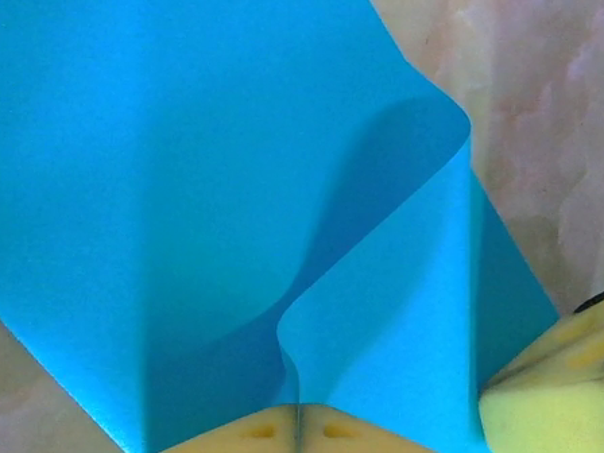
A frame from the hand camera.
Need depth of the point at (568, 293) from the camera. I need it in millimeters.
Answer:
148 mm
From this vantage point, how far off is the point at (162, 34), in millimeters?
Answer:
94 mm
Am I right that the point at (398, 123) is closer to the camera than the point at (35, 383), or not?
Answer:
no
I'd like the distance from the camera to the point at (308, 244). I need it in millimeters.
Answer:
107 mm
Which is nearer in depth, the point at (366, 313) or the point at (124, 64)?
Answer:
the point at (124, 64)
